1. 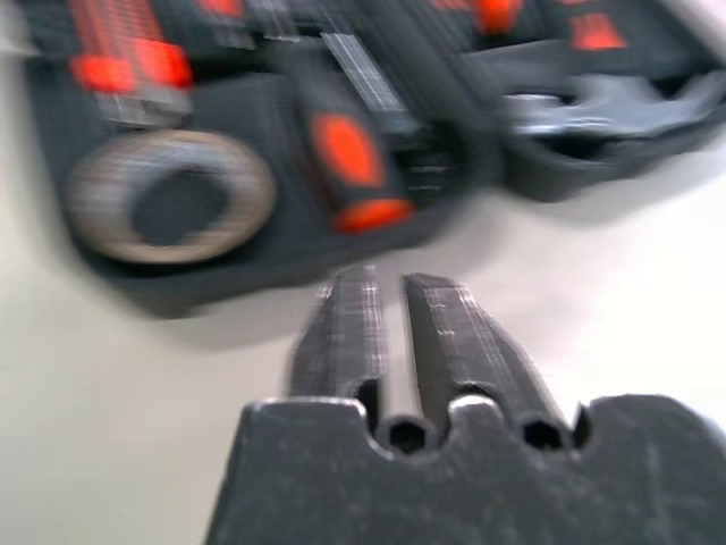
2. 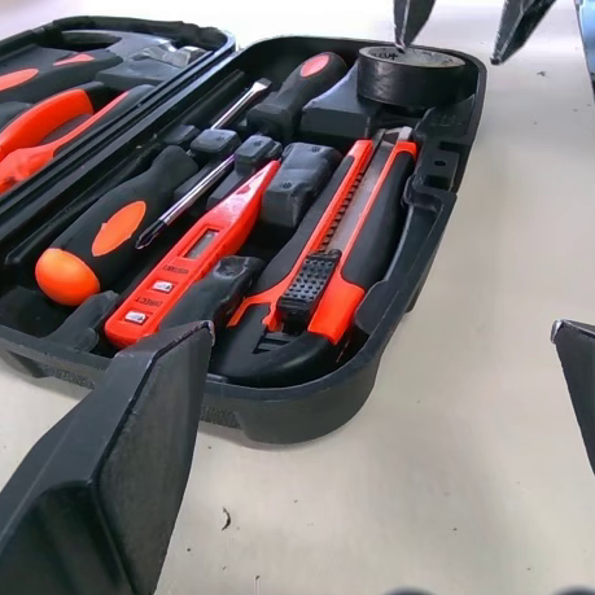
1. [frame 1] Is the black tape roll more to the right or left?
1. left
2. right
1.
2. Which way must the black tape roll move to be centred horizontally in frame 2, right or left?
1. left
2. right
1.
